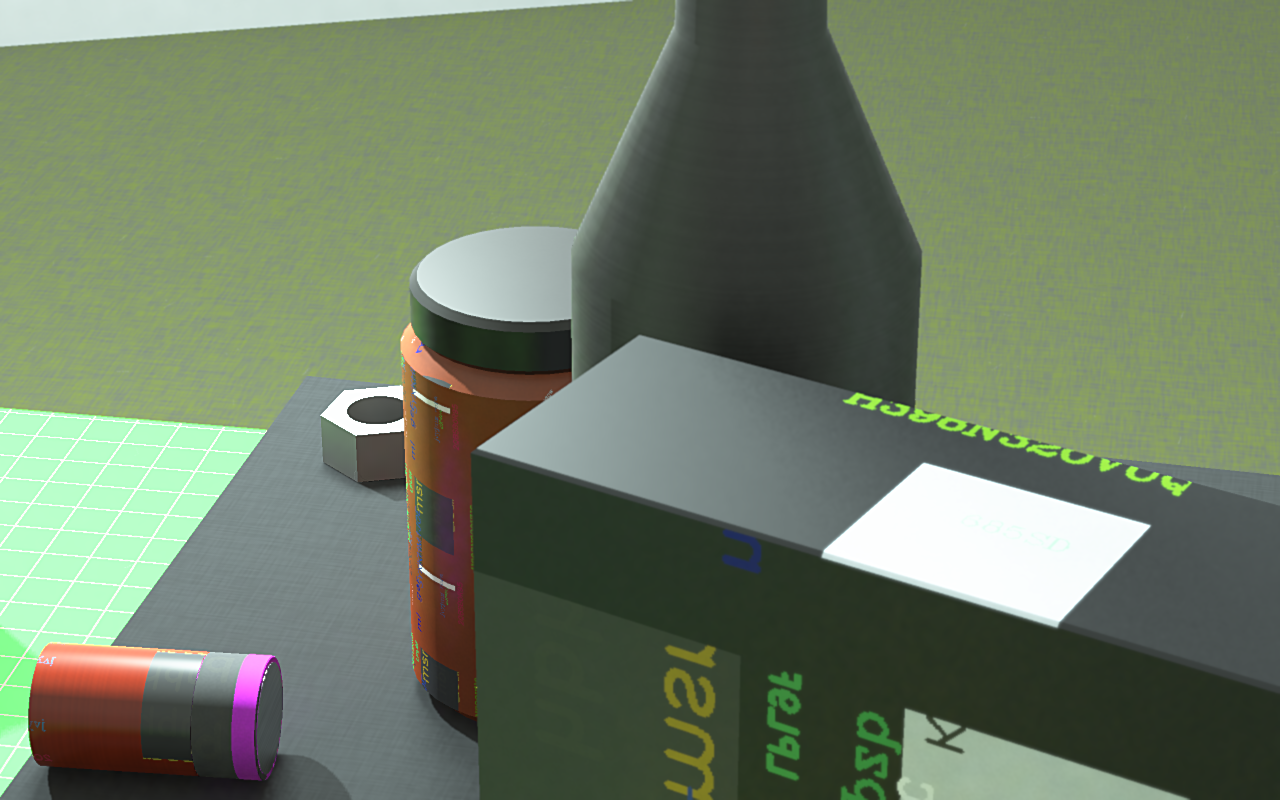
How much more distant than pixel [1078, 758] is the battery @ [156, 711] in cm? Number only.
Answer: 27.9
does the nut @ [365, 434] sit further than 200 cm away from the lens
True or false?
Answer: False
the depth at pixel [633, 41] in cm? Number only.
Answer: 399.7
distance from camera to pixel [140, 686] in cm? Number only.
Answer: 77.7
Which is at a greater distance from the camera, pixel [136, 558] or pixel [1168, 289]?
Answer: pixel [1168, 289]
